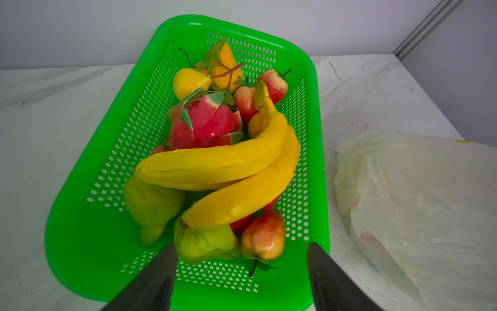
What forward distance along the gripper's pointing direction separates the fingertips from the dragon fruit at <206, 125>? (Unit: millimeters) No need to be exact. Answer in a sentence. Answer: Along where the gripper points, the separation between its tips and the dragon fruit at <206, 125> is 150 mm.
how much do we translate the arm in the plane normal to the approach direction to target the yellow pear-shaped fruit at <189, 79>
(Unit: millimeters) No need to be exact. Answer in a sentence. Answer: You point straight at the yellow pear-shaped fruit at <189, 79> after moving 86 mm left and 60 mm up.
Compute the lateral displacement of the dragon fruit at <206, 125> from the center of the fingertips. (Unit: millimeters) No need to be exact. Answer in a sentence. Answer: With respect to the gripper tips, the lateral displacement of the dragon fruit at <206, 125> is 45 mm left.
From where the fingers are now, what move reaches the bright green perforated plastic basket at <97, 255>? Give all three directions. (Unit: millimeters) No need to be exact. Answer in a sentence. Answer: Reaching the bright green perforated plastic basket means the fingers travel 135 mm left, 65 mm down and 46 mm forward.
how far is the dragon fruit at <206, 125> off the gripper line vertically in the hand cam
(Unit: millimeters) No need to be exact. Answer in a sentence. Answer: In the gripper frame, the vertical correction needed to align with the dragon fruit at <206, 125> is 18 mm up.
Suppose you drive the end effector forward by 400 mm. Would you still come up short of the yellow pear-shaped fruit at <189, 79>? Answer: No
